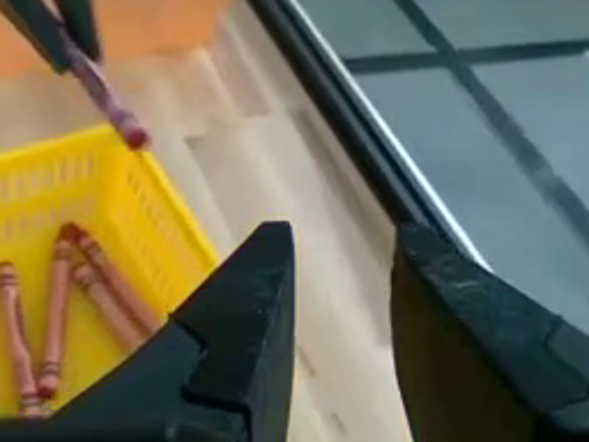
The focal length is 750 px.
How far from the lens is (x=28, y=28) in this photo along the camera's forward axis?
0.27 meters

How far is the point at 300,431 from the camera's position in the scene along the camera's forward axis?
349mm

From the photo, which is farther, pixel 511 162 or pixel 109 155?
pixel 511 162

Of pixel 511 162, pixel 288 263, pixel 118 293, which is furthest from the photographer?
pixel 511 162

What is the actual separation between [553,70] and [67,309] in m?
2.07

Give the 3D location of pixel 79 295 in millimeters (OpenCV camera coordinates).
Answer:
(-103, 35, 362)

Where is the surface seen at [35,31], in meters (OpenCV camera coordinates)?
(-0.095, -0.069, 0.267)

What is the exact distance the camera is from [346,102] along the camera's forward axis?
1.583 ft

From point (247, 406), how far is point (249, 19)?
0.51 meters

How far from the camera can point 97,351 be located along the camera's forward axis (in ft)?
1.14

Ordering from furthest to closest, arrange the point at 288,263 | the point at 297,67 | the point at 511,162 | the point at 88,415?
the point at 511,162 > the point at 297,67 > the point at 288,263 > the point at 88,415

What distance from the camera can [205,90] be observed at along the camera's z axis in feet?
1.58

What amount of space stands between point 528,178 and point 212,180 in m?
1.53

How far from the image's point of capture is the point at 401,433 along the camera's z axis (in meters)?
0.36

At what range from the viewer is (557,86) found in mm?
2121

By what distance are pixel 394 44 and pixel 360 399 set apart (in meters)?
1.82

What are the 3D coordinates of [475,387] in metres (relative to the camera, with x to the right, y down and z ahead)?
(0.018, 0.016, 0.076)

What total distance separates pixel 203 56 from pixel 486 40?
1862 millimetres

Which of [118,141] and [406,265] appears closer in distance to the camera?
[406,265]

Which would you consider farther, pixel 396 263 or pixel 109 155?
pixel 109 155

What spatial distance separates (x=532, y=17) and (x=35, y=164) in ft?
7.46

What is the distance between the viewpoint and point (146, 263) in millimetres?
367

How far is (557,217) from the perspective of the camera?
5.786ft
